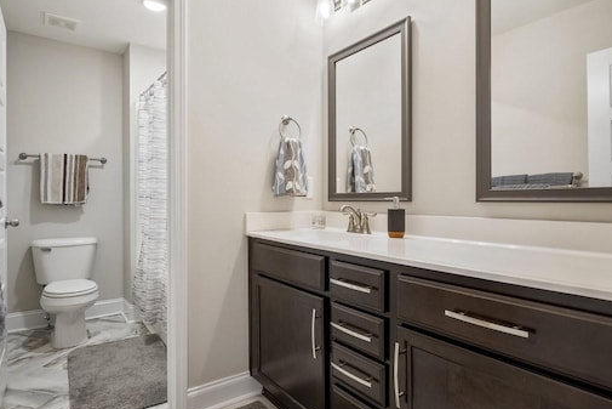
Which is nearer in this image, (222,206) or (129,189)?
(222,206)

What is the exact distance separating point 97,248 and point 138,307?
74 centimetres

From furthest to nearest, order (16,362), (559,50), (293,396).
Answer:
(16,362)
(293,396)
(559,50)

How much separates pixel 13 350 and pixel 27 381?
589 mm

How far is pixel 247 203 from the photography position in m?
1.94

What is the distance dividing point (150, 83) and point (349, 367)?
9.53 ft

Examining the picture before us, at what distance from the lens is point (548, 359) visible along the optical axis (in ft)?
2.71

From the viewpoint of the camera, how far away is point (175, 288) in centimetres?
171

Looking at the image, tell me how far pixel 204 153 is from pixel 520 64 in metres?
1.39

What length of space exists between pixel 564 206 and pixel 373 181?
846 millimetres

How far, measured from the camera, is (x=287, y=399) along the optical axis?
163 cm

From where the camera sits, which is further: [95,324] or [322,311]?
[95,324]

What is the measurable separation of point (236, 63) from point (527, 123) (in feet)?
4.45

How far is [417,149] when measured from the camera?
177 cm

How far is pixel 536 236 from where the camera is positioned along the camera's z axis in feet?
4.46

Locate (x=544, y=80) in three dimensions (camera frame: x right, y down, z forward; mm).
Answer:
(847, -441, 1364)

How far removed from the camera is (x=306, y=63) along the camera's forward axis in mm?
2198

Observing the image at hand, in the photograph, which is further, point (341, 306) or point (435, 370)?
point (341, 306)

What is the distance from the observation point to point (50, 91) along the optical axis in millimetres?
2873

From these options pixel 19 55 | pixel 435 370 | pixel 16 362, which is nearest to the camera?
pixel 435 370

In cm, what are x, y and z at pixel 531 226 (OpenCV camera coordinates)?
(81, 8, 137)

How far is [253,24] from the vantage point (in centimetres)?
196

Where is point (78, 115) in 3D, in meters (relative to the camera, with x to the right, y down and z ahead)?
(-1.98, -0.77, 3.00)
